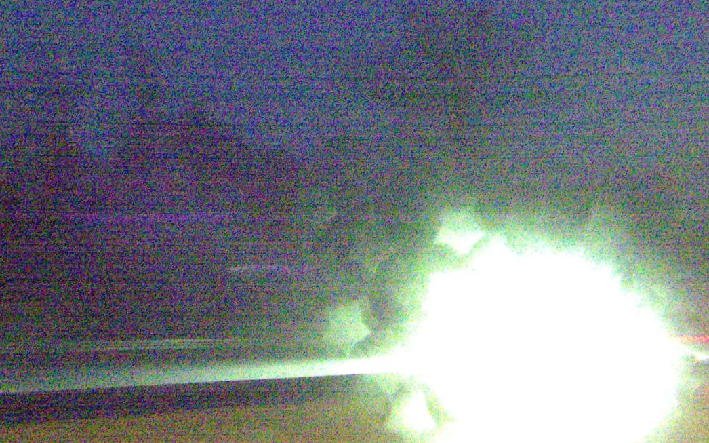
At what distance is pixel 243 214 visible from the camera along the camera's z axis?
198 ft

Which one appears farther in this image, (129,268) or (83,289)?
(83,289)

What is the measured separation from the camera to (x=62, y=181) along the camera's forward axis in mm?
58022

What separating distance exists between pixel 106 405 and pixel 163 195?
51.9 metres

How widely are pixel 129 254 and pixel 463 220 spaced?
26.6m

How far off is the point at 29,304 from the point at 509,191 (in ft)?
94.5

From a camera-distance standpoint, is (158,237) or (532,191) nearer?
(532,191)

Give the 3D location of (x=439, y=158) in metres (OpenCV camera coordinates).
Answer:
(5.59, -3.96, 44.57)

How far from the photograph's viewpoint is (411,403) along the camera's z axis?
3.63 metres

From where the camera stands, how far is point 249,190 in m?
59.9

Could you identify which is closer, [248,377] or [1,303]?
[248,377]

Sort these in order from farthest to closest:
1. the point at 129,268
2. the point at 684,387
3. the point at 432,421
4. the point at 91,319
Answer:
the point at 129,268 > the point at 91,319 > the point at 684,387 > the point at 432,421

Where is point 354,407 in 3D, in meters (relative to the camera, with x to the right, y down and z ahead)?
(0.00, 0.95, 3.47)

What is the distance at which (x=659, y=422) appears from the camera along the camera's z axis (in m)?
4.62

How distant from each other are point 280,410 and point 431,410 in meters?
0.92

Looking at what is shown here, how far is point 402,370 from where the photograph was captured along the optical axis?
5.46 meters

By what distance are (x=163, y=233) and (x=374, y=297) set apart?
79.9ft

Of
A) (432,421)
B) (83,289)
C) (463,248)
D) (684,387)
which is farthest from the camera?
(83,289)

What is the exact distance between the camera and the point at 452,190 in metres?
44.7

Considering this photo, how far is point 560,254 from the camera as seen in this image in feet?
133

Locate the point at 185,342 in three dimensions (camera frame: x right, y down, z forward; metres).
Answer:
(-5.50, 3.78, 21.46)

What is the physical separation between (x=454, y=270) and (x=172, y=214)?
2381 centimetres

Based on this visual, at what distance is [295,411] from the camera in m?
3.29
